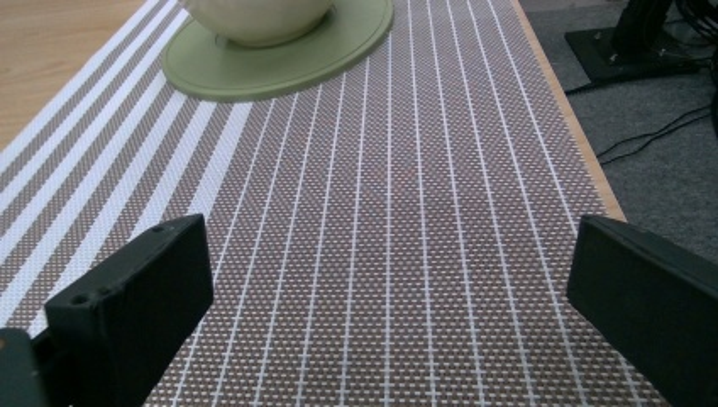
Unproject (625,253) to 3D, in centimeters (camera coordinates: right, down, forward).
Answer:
(5.3, 1.0, 7.3)

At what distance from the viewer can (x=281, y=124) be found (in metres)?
0.19

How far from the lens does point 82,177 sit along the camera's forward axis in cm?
18.7

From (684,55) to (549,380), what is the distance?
4.999ft

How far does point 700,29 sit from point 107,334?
167.8 centimetres

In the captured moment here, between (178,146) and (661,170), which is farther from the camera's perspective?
(661,170)

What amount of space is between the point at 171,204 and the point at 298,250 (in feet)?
0.23

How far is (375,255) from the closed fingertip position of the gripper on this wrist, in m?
0.02

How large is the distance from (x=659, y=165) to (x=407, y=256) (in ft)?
3.68

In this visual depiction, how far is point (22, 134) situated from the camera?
0.22 metres

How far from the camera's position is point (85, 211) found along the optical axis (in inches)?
6.72

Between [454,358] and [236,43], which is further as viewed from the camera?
[236,43]

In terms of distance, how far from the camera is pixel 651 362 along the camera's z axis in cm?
7.0

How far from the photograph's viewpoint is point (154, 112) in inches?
8.45

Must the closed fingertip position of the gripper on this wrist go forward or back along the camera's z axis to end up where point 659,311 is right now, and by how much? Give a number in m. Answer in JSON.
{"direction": "back", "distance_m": 0.045}

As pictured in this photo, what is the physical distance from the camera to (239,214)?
15.5cm

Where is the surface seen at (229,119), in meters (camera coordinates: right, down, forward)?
(-0.069, -0.045, 0.198)

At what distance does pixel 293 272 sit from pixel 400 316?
42 millimetres

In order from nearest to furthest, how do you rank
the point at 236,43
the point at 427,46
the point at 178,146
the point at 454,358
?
the point at 454,358 < the point at 178,146 < the point at 427,46 < the point at 236,43

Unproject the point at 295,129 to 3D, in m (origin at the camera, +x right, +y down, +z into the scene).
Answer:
(-0.031, -0.037, 0.184)

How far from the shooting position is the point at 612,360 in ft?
0.33

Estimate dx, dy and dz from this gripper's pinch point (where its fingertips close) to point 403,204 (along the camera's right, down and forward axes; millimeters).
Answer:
(9, -6, 32)

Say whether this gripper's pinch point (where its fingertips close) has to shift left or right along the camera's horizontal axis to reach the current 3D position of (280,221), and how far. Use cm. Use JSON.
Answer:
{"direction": "left", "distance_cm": 4.0}

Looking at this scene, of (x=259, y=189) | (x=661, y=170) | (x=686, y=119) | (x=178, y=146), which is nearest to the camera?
(x=259, y=189)

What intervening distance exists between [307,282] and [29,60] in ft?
1.08

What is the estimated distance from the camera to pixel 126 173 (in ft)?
0.60

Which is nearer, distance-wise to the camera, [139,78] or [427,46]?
[427,46]
